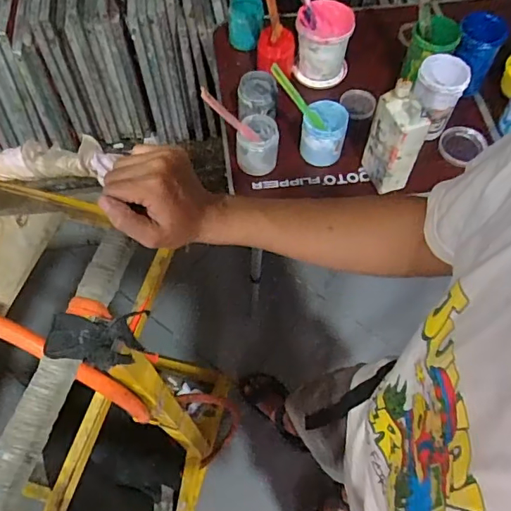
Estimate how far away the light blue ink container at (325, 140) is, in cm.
102.4
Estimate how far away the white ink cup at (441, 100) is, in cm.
101.9
